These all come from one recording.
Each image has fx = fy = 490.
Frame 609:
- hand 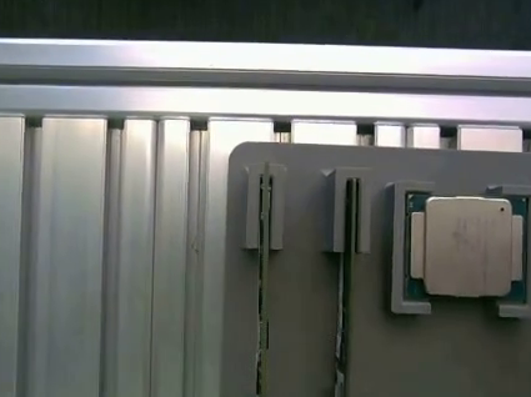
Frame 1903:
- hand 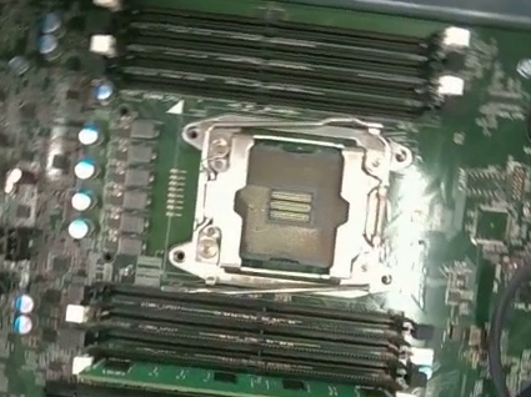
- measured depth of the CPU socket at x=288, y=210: 22.1 cm
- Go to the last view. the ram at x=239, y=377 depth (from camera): 20.8 cm
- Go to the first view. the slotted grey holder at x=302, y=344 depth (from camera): 22.0 cm
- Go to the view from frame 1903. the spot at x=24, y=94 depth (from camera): 22.1 cm
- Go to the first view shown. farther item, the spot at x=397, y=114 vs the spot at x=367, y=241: the spot at x=397, y=114
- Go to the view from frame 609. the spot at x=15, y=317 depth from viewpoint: 22.1 cm
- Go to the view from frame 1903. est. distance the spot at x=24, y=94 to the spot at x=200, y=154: 8.5 cm
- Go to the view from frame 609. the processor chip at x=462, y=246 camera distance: 21.6 cm
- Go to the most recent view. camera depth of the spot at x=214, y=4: 22.6 cm
